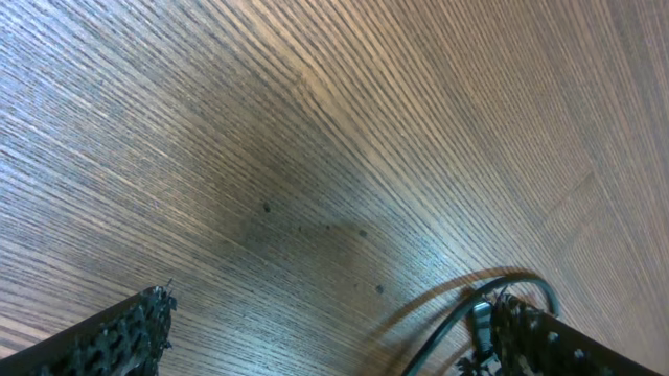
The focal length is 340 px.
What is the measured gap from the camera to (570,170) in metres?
0.195

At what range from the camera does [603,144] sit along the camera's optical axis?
19.8 centimetres

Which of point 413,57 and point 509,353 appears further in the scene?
point 413,57

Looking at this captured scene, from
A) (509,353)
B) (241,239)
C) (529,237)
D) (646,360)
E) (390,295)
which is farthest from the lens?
(646,360)

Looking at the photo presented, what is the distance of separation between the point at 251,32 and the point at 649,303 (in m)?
0.393

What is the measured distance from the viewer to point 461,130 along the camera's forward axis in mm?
156

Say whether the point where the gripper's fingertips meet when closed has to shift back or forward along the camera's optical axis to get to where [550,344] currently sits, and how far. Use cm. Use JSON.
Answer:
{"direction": "back", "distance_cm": 2.3}

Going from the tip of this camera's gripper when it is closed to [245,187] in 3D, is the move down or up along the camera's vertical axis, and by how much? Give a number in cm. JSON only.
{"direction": "up", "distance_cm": 3.4}

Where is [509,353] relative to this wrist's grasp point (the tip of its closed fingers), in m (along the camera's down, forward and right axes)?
(0.009, -0.008, 0.046)

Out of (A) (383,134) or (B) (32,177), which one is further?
(A) (383,134)

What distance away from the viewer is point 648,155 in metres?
0.219

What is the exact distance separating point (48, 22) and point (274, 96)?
0.212 feet

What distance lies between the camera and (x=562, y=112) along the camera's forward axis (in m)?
0.176

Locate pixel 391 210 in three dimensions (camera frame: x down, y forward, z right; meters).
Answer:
(0.010, 0.157, 0.026)

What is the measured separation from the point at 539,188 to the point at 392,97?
11.3 centimetres

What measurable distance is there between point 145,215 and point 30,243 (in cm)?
3.4

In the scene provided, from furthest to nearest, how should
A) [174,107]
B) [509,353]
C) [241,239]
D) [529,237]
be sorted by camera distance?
[529,237] → [241,239] → [174,107] → [509,353]

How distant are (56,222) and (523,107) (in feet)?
0.648

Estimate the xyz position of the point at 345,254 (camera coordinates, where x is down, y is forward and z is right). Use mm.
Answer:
(30, 156, 5)

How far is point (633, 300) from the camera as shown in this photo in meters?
0.286

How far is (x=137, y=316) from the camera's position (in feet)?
0.266

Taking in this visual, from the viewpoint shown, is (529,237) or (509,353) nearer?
(509,353)

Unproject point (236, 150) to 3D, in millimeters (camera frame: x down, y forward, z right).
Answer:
(-14, 122, -35)

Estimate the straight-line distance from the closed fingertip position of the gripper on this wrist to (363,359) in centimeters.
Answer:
11.0

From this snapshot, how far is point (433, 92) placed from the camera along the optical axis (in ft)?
0.471

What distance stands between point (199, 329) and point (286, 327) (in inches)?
1.52

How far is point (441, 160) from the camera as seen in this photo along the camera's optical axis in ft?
0.517
